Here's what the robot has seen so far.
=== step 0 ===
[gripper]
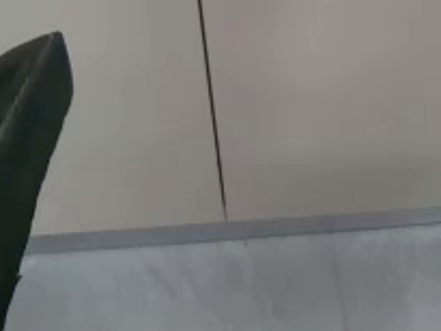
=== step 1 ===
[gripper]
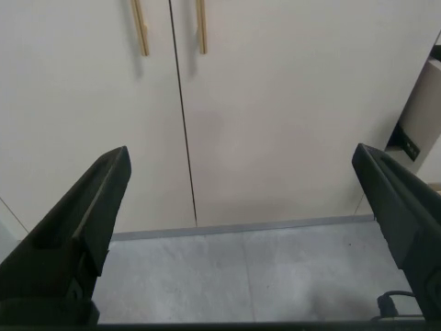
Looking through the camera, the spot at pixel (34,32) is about 39.9 centimetres away.
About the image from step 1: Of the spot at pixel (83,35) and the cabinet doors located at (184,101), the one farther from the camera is the cabinet doors located at (184,101).
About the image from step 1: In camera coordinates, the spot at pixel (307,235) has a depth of 84.6 centimetres.
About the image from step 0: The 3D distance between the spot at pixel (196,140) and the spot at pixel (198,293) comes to 23.0 centimetres.
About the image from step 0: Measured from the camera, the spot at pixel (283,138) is 65.6 centimetres away.
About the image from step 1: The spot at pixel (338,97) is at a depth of 52.3 centimetres.
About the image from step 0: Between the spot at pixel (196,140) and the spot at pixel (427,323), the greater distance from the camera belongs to the spot at pixel (427,323).
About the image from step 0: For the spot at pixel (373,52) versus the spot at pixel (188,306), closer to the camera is the spot at pixel (373,52).
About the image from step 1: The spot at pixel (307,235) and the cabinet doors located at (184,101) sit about 55.3 centimetres from each other.
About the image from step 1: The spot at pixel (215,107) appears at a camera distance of 50.9 centimetres.
